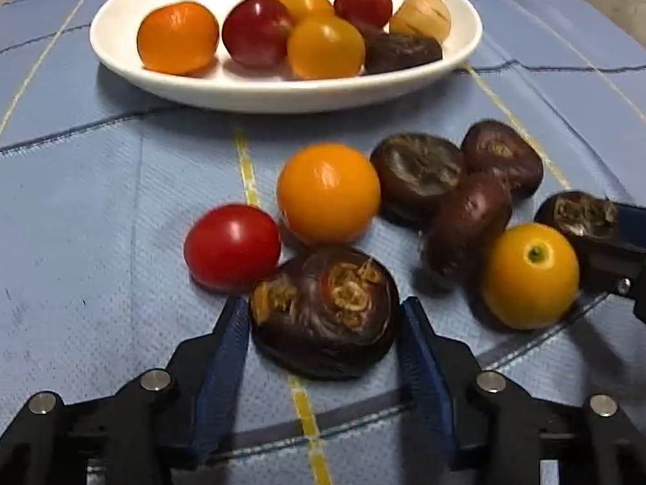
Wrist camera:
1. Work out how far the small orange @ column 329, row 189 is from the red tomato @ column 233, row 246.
roughly 3.5 centimeters
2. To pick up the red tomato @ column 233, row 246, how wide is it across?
roughly 3.2 centimeters
